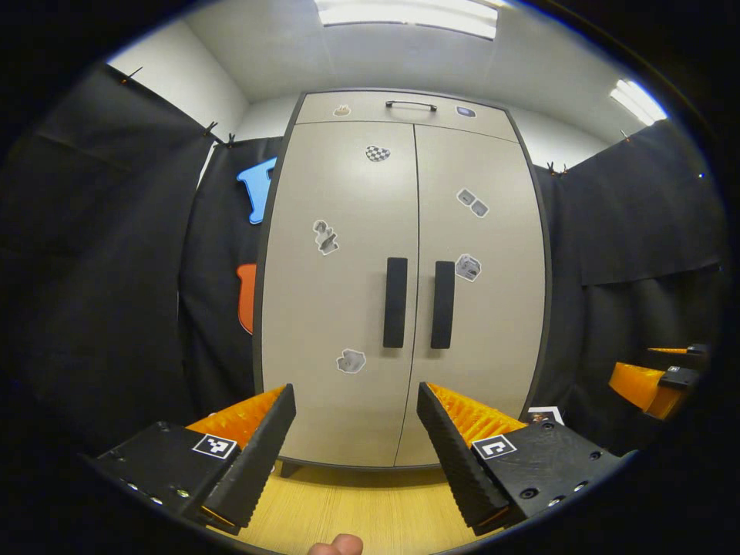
What's the depth of the thin handle near (x=411, y=103) in this frame (cm)? Just the number.
40.7

I want to know how far the beige double-door shoe cabinet near (x=350, y=193) is from the thin handle near (x=411, y=103). I need it in cm. Just the number.
30.6

How far does the beige double-door shoe cabinet near (x=350, y=193) lie from the point of view of this shot (cm)? Just the number.
37.6

